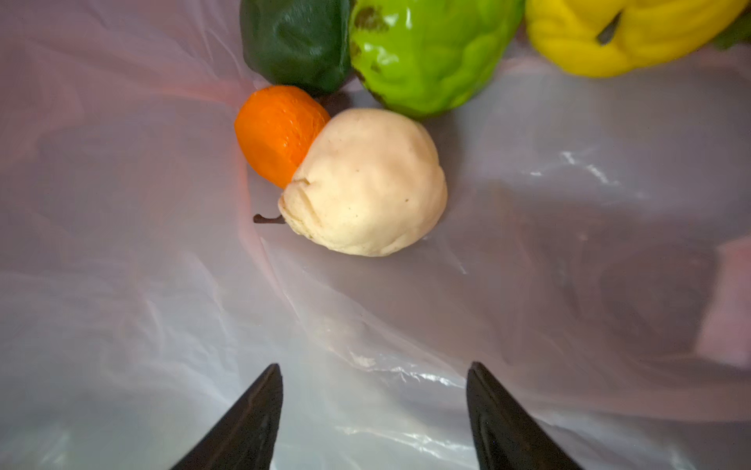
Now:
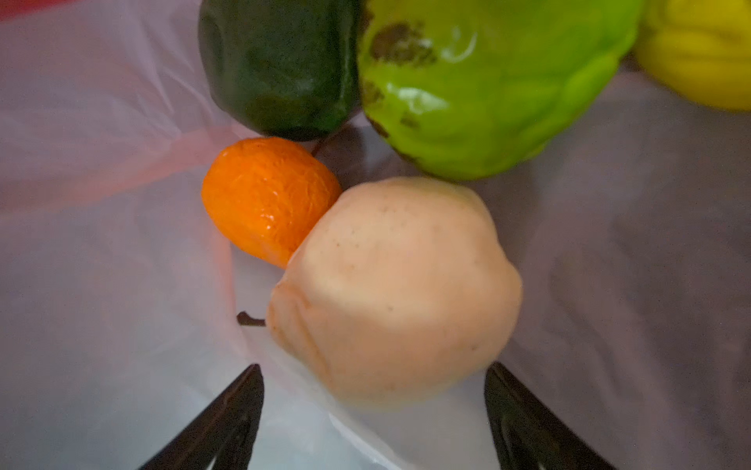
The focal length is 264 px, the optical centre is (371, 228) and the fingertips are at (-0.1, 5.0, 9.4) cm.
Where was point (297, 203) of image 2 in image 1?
[305, 131]
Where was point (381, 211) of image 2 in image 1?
[356, 119]
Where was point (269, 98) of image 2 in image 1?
[290, 59]
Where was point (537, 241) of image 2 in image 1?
[465, 173]
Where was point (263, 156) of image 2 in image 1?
[283, 95]
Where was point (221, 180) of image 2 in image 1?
[252, 111]
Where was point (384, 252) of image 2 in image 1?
[357, 141]
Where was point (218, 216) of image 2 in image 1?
[246, 139]
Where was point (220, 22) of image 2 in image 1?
[259, 2]
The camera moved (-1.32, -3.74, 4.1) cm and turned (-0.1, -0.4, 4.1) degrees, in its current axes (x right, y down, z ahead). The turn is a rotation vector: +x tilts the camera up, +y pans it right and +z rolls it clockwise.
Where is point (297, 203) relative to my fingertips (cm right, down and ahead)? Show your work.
Same point in image 1: (305, 131)
Lens distortion: small, but non-square pixels can throw off triangulation
Depth ≈ 9.9 cm
Right of the camera = (x - centre x) * depth / focal length = (297 - 371) * 9.9 / 264 = -2.8 cm
Down from the camera = (y - centre y) * depth / focal length = (203 - 228) * 9.9 / 264 = -0.9 cm
Offset = (right, down, depth) - fingertips = (-2.8, -0.9, 9.9) - (-0.1, 5.0, 9.4) = (-2.7, -5.9, 0.5) cm
Would closing now pinch that exact spot? no
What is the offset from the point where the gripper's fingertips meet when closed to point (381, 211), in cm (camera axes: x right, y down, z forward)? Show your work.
Same point in image 1: (356, 119)
Lens distortion: small, but non-square pixels can throw off triangulation
Depth ≈ 7.4 cm
Right of the camera = (x - centre x) * depth / focal length = (381 - 371) * 7.4 / 264 = 0.3 cm
Down from the camera = (y - centre y) * depth / focal length = (211 - 228) * 7.4 / 264 = -0.5 cm
Offset = (right, down, depth) - fingertips = (0.3, -0.5, 7.4) - (-0.1, 5.0, 9.4) = (0.4, -5.5, -2.0) cm
Would closing now pinch that exact spot? no
